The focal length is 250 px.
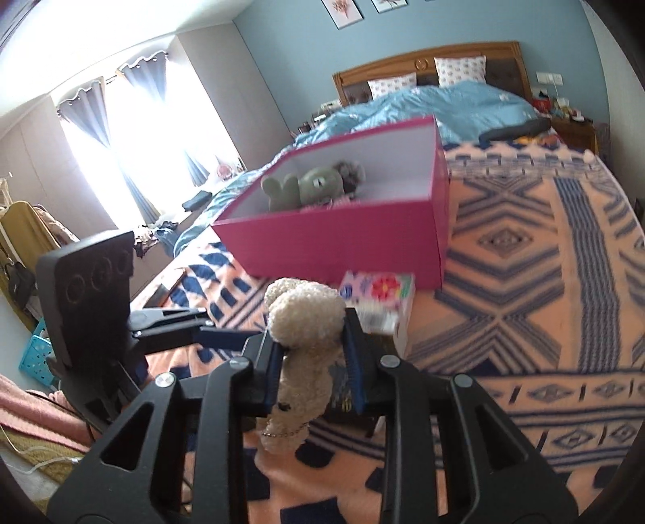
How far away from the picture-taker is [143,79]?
1.685 m

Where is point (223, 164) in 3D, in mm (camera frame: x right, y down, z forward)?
(-1022, -1020, 2603)

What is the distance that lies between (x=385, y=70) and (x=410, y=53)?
29.6 cm

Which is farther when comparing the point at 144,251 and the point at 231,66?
the point at 231,66

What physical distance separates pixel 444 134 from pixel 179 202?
8.130ft

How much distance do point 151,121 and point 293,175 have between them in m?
2.560

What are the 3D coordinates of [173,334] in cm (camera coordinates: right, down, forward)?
(-10.7, 6.3, 16.3)

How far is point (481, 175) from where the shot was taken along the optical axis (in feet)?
1.050

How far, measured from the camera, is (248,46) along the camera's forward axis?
218.9 centimetres

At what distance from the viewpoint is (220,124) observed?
7.317 feet

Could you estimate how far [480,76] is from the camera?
1095 mm

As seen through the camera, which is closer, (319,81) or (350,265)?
(350,265)

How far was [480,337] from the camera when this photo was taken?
16.6 cm

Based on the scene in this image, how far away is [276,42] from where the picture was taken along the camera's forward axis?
2.014m

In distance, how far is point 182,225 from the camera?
6.920 feet

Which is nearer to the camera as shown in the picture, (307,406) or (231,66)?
(307,406)

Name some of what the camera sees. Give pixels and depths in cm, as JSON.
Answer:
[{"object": "peach blanket", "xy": [524, 282], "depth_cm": 17.3}, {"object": "pink box", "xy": [363, 238], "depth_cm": 21.8}, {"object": "small flowered carton", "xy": [379, 298], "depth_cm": 21.8}, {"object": "beige teddy bear", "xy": [304, 319], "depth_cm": 9.6}, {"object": "green plush toy", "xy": [302, 185], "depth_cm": 34.9}]

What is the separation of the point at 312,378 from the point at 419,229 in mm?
138
